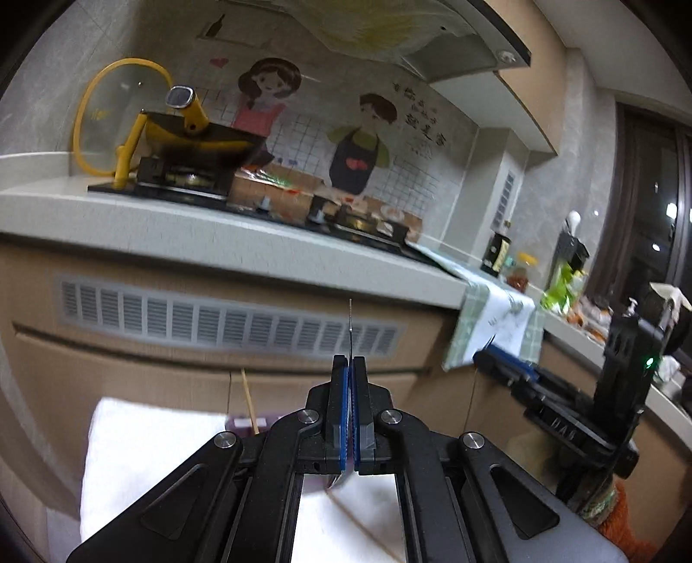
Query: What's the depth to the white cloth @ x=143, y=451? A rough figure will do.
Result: 10 in
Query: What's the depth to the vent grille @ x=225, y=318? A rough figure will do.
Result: 13 in
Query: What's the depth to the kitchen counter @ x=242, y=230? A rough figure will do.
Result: 11 in
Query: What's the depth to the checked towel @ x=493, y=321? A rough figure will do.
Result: 22 in
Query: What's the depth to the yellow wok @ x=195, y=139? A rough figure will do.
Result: 14 in
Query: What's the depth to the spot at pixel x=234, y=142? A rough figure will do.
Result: 16 in
